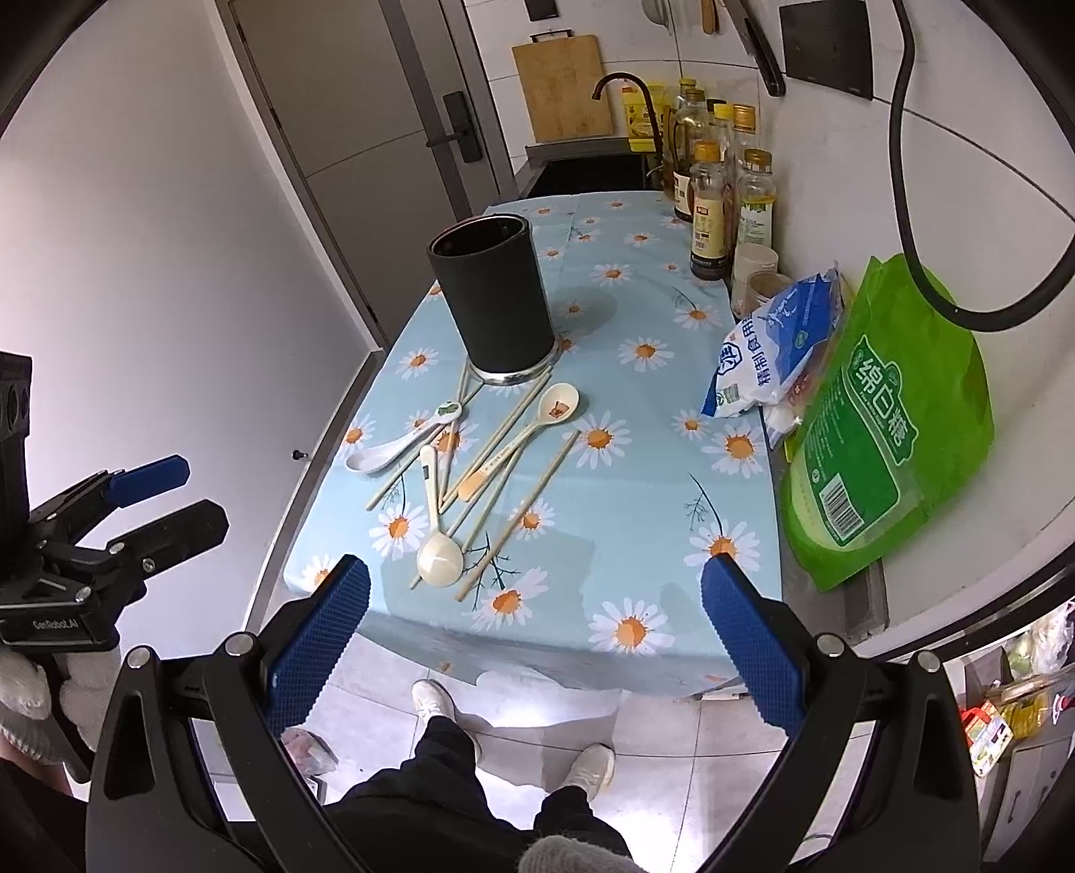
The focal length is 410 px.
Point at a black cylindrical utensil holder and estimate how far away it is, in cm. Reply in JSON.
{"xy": [483, 262], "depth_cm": 35.1}
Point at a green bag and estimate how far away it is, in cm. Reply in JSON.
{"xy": [882, 383], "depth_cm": 18.1}
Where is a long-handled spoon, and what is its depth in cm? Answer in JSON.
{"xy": [371, 458], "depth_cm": 43.0}
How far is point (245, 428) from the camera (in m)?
1.320
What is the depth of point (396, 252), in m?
1.566
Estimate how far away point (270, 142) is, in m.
1.084
